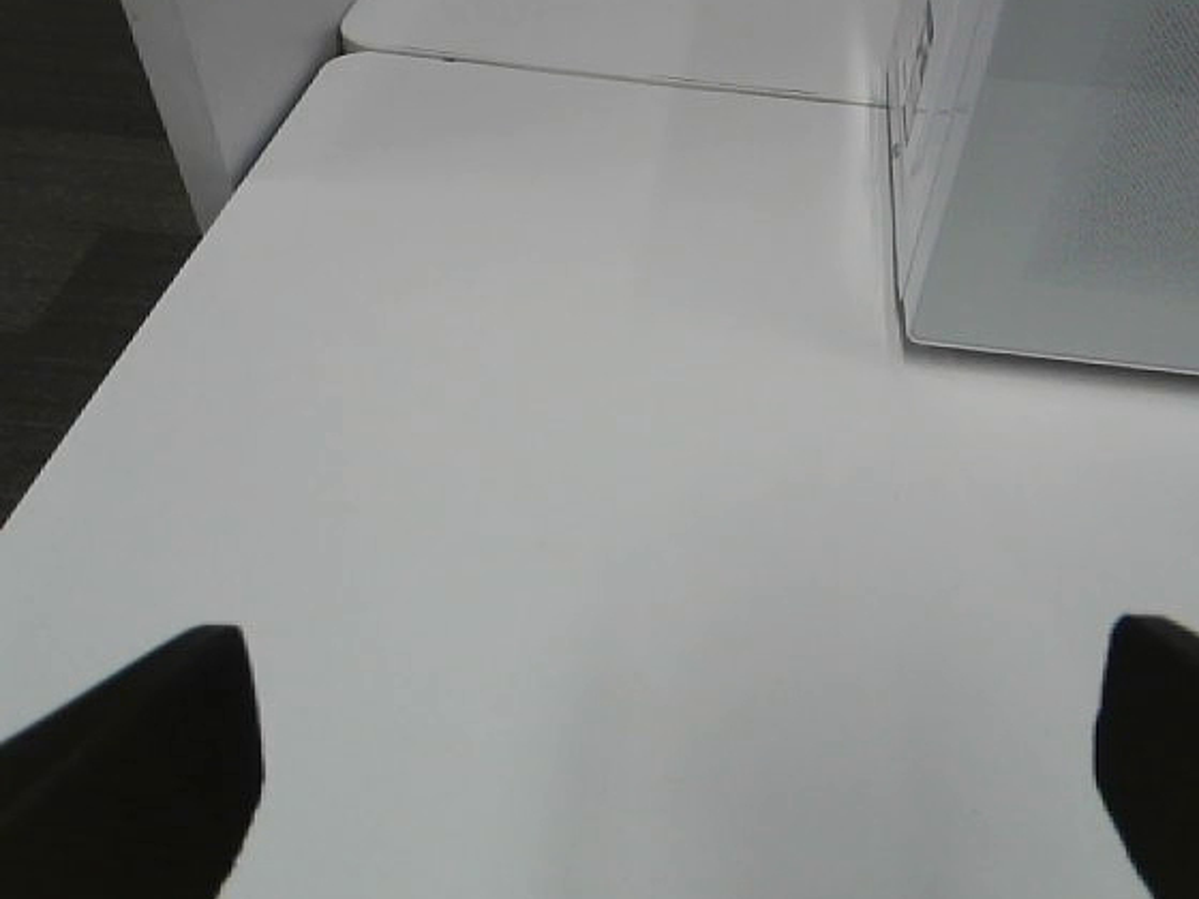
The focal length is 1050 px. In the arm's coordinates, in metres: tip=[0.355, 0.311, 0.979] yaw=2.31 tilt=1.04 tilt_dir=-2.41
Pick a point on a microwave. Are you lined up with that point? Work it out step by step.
Microwave: at (1157, 148)
Going straight down, the gripper lands: below the picture
Offset right in the picture: about 0.167 m
Offset up in the picture: about 0.253 m
Picture right, in the arm's axes = (cos(yaw), sin(yaw)) = (cos(2.31), sin(2.31)) = (-0.674, 0.739)
Picture up, in the arm's axes = (-sin(yaw), cos(yaw)) = (-0.739, -0.674)
Move = offset right * picture right + offset up * picture up = 0.167 * (-0.674, 0.739) + 0.253 * (-0.739, -0.674) = (-0.300, -0.047) m
Goal = tip + move = (0.355, 0.311) + (-0.300, -0.047) = (0.055, 0.264) m
Length of the move = sqrt((-0.300)^2 + (-0.047)^2) = 0.304 m
Lined up (within 0.02 m)? 0.304 >= 0.02, so no
